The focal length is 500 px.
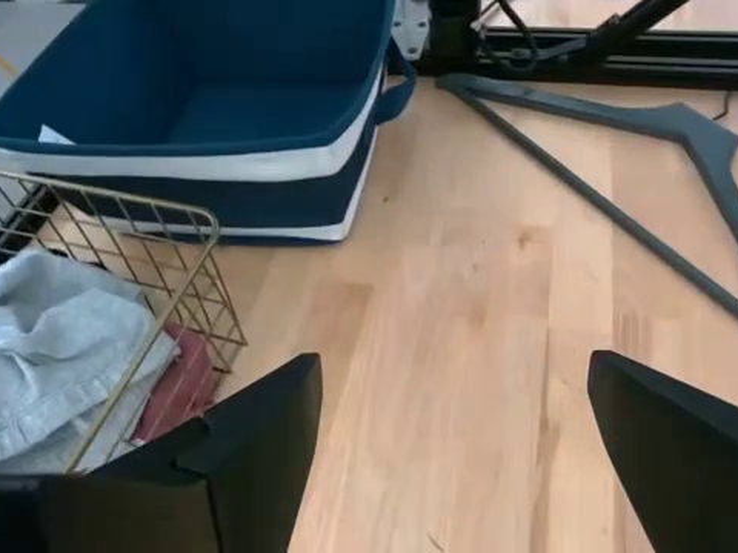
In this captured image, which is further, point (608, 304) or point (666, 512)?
point (608, 304)

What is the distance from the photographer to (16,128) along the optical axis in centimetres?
40.7

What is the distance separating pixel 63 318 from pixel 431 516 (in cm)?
25.9

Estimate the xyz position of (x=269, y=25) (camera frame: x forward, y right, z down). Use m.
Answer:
(0.537, -0.104, -0.267)

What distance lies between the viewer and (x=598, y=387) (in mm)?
99

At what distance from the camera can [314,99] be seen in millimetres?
565

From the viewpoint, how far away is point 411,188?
0.470 metres

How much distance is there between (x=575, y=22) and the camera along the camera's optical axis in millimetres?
584

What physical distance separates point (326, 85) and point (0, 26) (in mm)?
3170

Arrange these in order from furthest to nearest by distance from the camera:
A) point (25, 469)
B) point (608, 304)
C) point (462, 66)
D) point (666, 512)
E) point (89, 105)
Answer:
point (462, 66), point (89, 105), point (608, 304), point (25, 469), point (666, 512)

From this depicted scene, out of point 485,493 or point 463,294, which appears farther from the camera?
point 463,294

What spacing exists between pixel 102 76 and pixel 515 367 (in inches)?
18.15

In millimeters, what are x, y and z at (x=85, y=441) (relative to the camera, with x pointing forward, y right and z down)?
(236, -129, 76)

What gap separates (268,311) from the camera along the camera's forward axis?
0.414m

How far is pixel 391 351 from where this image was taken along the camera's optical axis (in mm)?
375

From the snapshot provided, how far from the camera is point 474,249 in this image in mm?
416

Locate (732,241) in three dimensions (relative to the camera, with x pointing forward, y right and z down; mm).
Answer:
(380, 294, -28)

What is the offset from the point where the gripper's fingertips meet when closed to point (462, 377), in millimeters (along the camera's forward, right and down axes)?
(245, 49, 52)

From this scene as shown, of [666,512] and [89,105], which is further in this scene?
[89,105]

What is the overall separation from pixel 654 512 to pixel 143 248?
478mm

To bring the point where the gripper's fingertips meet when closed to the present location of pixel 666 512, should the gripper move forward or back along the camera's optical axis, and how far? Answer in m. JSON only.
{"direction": "back", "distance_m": 0.032}

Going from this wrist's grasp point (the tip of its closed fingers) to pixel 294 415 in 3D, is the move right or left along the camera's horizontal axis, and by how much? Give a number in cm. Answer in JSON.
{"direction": "left", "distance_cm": 3.1}

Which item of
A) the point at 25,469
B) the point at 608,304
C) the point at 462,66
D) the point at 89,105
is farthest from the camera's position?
the point at 462,66

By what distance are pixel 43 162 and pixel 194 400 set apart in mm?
200

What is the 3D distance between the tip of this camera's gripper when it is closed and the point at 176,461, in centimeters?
6.2

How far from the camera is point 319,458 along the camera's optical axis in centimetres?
33.7

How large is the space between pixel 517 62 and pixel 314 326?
1.195 ft
